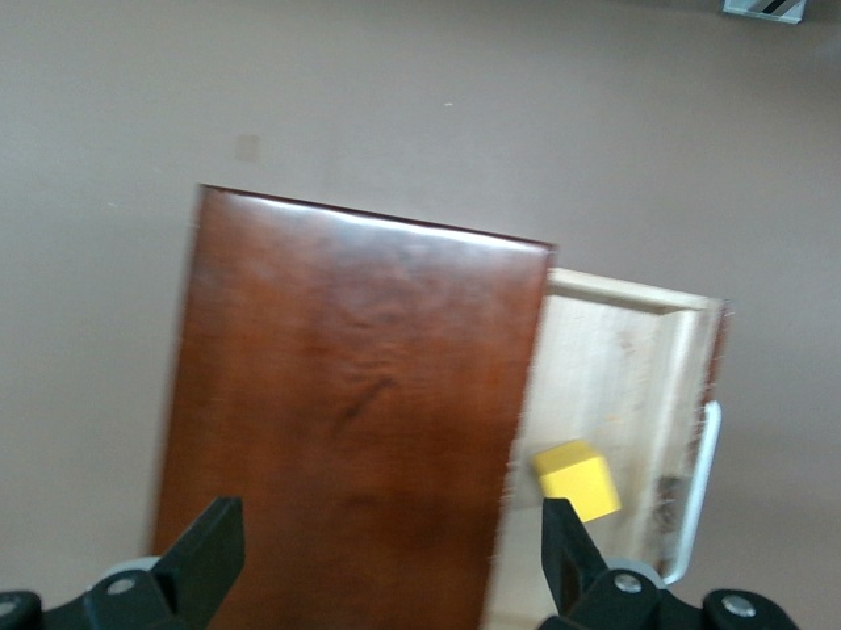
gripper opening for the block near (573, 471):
6 centimeters
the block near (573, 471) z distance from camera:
41 centimeters
